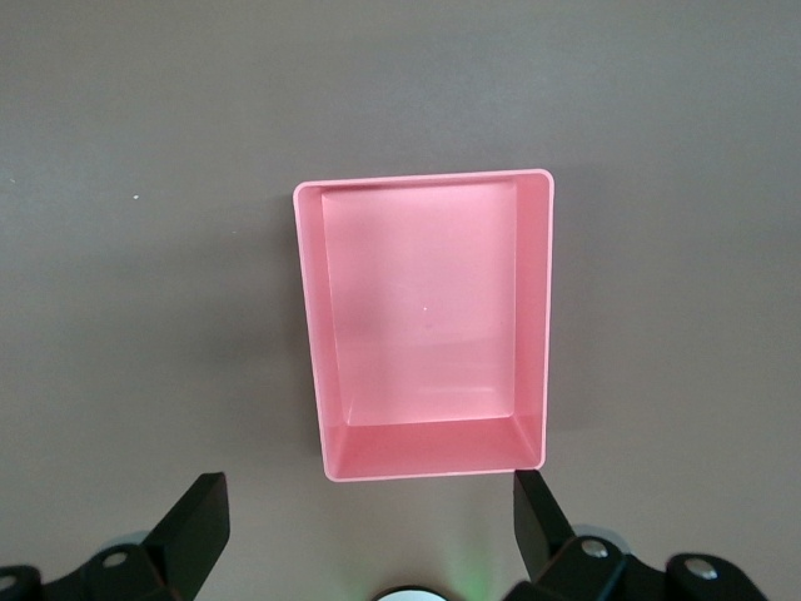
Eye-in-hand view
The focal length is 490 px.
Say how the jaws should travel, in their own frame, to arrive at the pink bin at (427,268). Looks like 4.3 cm right, 5.2 cm up and 40.8 cm forward.
